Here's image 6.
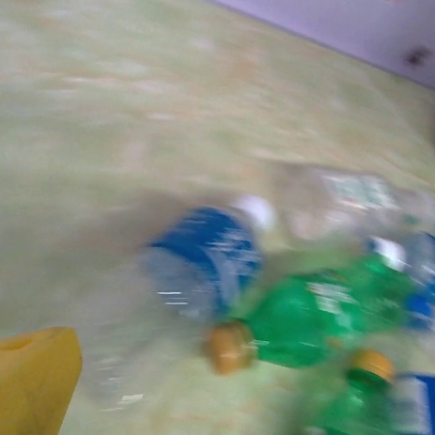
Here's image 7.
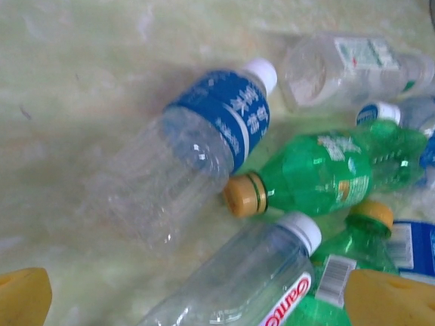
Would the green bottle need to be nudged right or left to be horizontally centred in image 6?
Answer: left
